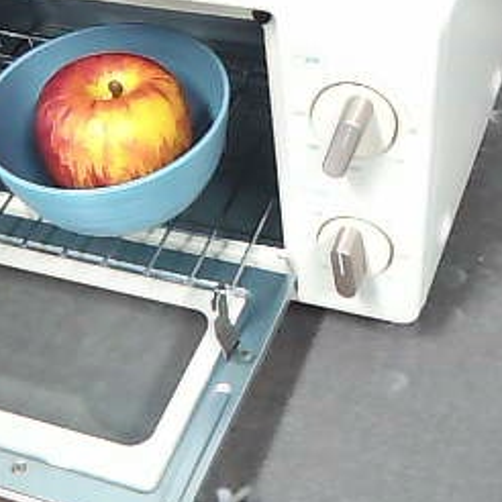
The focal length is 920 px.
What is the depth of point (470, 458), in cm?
45.3
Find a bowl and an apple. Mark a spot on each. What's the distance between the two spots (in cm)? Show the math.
Bowl: at (129, 207), depth ≈ 41.1 cm
Apple: at (111, 113), depth ≈ 41.6 cm
Offset across the image ≈ 4.4 cm
Depth offset = 41.6 - 41.1 = 0.5 cm
Distance = √(offset across the image² + depth offset²) = √(4.4² + 0.5²) = 4.4 cm
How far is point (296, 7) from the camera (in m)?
0.349
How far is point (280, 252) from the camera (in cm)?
47.5
